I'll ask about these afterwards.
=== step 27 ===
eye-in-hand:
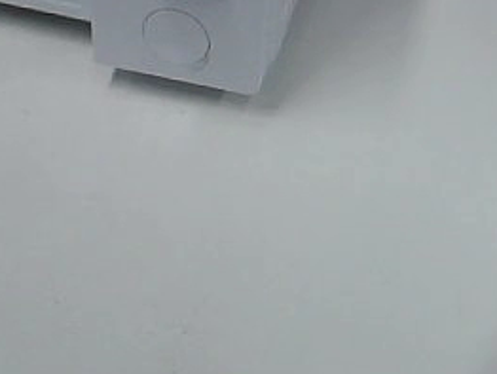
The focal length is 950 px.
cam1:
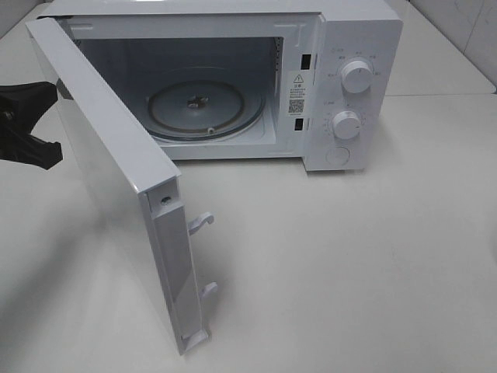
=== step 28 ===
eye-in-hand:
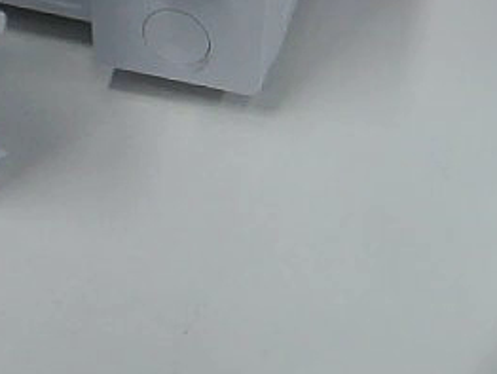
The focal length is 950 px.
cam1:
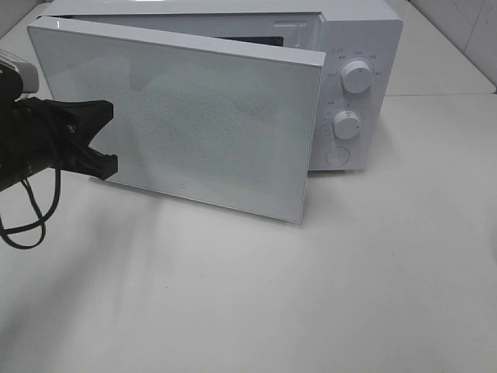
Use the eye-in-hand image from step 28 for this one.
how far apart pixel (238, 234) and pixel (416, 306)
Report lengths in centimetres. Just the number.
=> 9.6
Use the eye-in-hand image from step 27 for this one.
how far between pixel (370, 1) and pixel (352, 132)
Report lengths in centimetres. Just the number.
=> 12.6
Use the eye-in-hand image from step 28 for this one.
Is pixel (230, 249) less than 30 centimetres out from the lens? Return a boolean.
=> false
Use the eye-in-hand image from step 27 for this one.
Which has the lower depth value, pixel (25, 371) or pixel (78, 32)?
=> pixel (25, 371)
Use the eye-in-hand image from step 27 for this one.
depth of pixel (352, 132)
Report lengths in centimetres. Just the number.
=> 52.6
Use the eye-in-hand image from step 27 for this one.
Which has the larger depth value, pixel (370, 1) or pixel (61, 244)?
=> pixel (370, 1)
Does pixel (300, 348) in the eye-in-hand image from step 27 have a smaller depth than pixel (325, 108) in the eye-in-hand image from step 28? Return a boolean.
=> true
